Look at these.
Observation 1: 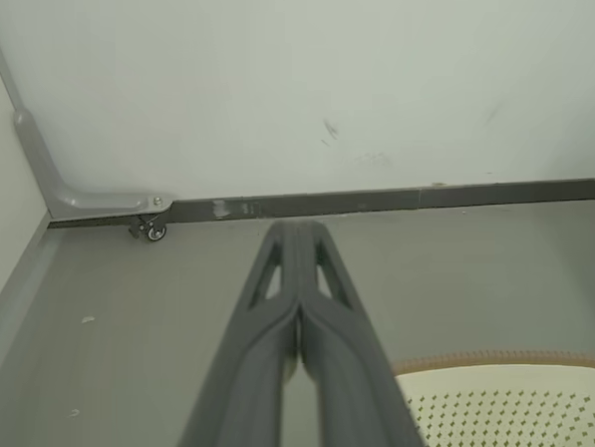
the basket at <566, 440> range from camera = 21 inches.
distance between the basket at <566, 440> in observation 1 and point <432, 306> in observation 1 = 11 inches.
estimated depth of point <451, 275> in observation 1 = 32 inches.
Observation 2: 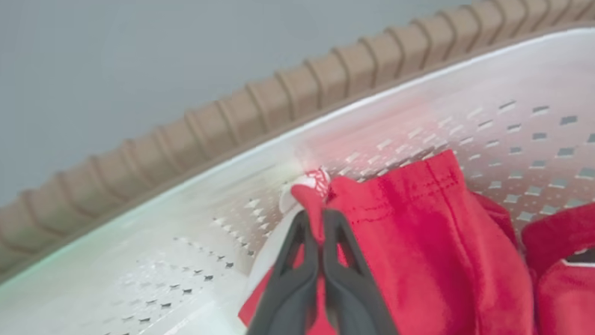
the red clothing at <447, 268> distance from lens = 5 inches.
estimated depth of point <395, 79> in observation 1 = 31 inches.
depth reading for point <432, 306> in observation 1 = 30 inches.
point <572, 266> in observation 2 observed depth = 5 inches.
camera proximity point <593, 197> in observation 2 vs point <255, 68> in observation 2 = Point <593, 197> in observation 2.
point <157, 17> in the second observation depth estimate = 12 inches.
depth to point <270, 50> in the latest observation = 12 inches.
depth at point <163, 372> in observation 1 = 27 inches.
